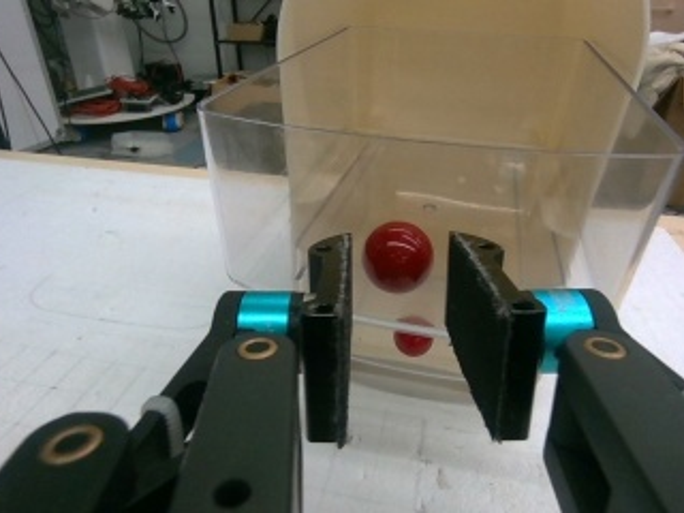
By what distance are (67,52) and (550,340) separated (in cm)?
307.7

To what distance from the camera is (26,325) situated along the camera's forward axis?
289mm

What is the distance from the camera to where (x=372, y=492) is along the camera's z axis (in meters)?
0.20

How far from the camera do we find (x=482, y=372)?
8.5cm

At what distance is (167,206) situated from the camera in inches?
17.05

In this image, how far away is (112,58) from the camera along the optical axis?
8.489 ft

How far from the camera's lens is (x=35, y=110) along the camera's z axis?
83.38 inches

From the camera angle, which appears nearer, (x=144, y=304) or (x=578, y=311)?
(x=578, y=311)

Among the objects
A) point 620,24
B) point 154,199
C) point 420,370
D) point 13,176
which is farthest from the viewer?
point 13,176

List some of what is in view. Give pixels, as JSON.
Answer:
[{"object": "small red knob", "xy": [398, 255]}]

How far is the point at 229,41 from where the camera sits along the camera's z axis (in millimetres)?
2713

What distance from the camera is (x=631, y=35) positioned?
5.98 inches

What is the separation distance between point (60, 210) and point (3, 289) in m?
0.13

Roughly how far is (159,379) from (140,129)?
2646 millimetres

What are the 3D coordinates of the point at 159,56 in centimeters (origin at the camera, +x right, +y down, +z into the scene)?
(-113.5, -124.4, 289.9)

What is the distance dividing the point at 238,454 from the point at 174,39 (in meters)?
3.27

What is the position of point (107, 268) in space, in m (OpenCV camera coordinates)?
(-0.172, 0.009, 0.344)

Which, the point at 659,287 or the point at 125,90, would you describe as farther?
the point at 125,90
